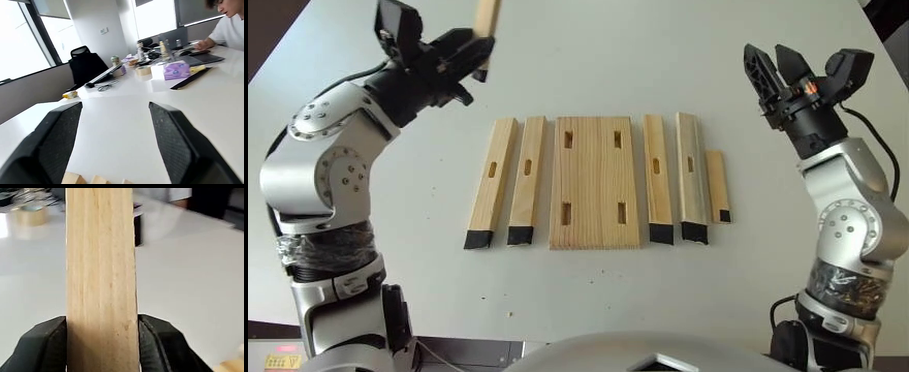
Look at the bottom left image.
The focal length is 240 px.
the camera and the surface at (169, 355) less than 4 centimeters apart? Nope.
